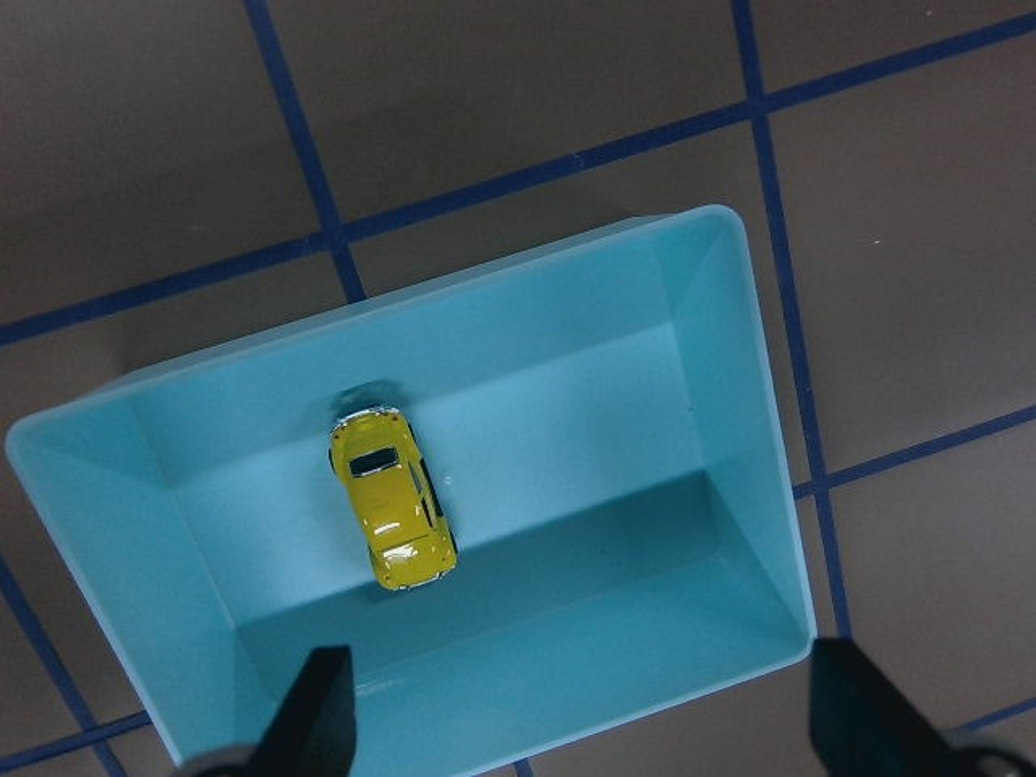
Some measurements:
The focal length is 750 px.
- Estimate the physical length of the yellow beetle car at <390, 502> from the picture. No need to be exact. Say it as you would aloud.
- Eleven centimetres
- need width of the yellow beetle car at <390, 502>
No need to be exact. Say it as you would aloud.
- Five centimetres
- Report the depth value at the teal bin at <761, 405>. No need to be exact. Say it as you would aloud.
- Thirty-five centimetres
